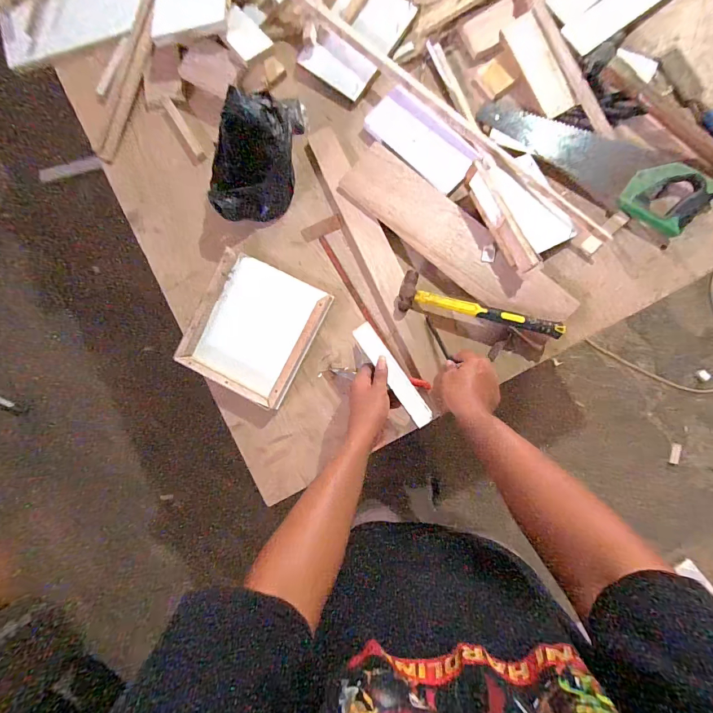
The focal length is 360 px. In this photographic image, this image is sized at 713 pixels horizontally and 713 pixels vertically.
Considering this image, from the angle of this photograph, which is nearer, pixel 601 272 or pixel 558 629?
pixel 558 629

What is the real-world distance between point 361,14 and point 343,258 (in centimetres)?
43.6

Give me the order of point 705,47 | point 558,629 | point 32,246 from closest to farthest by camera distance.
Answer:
point 558,629 → point 32,246 → point 705,47

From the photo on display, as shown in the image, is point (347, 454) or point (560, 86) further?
point (560, 86)

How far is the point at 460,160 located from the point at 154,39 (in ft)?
1.97

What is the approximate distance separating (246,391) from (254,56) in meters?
0.61

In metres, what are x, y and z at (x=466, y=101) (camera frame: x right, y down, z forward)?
(0.207, -0.481, 0.689)

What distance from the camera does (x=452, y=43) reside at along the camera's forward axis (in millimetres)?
688

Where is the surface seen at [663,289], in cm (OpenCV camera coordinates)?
(54.5, -11.9, 64.7)

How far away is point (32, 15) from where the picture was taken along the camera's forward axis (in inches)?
28.06

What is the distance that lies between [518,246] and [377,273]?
0.24m

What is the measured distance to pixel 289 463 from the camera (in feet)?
2.26

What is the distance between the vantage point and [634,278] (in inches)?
25.75

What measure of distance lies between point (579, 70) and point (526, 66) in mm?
91

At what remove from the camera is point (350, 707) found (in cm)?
24.7

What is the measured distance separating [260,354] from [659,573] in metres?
0.60

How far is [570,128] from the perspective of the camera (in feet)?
2.18

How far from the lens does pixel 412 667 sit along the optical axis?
313 millimetres

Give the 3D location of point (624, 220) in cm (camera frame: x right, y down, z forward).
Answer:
(47.7, -24.3, 64.9)

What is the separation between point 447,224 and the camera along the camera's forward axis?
672 millimetres

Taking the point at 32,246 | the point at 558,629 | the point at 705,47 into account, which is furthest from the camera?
the point at 705,47

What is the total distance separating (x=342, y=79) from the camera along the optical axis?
0.70 metres
